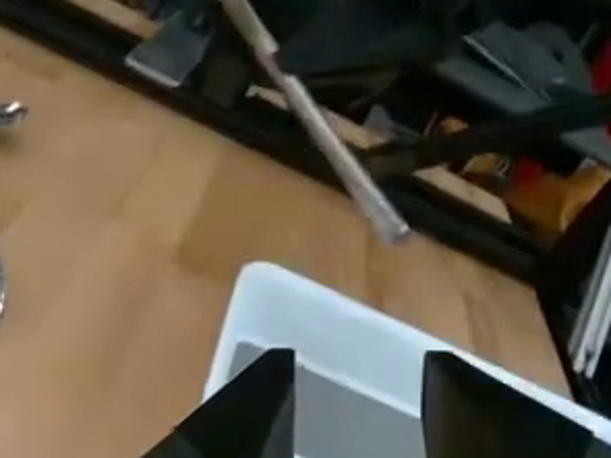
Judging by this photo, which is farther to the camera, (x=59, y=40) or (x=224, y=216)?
(x=59, y=40)

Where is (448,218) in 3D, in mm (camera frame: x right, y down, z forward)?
(131, -9, 626)

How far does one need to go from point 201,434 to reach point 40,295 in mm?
301

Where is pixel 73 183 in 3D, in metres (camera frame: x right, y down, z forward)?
(-0.153, -0.030, 0.436)

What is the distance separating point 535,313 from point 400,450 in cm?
28.0

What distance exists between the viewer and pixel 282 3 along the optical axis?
20.42 inches

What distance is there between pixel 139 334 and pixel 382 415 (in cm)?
14.9

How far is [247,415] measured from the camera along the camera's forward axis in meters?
0.08

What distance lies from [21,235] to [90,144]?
0.409 feet

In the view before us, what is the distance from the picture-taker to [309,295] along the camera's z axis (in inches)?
14.79

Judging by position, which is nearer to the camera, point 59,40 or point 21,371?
point 21,371

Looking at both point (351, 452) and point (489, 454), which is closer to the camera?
point (489, 454)

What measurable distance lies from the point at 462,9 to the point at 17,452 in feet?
0.90

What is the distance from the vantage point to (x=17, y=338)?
0.32 meters

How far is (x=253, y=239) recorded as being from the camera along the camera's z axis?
485mm

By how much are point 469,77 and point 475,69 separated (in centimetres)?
3.6

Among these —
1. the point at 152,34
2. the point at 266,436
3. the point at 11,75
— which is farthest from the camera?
the point at 152,34

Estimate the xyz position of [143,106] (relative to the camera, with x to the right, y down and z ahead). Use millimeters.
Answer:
(-136, -102, 562)

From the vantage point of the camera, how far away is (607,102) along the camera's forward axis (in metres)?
0.54

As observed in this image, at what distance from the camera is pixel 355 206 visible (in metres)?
0.60

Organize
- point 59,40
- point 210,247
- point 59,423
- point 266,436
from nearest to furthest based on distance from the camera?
point 266,436, point 59,423, point 210,247, point 59,40

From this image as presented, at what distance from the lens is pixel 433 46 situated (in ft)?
1.03

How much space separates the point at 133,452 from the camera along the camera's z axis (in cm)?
29.8
